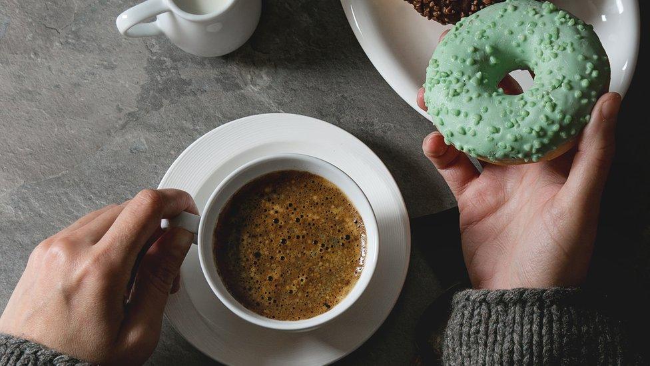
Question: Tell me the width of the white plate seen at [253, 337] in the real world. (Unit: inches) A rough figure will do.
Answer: about 6 in

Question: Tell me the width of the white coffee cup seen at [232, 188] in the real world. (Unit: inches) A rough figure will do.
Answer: about 4 in

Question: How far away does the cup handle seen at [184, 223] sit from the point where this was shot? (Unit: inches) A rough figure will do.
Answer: about 20 in

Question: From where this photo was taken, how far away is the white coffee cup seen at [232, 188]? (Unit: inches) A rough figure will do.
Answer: about 20 in

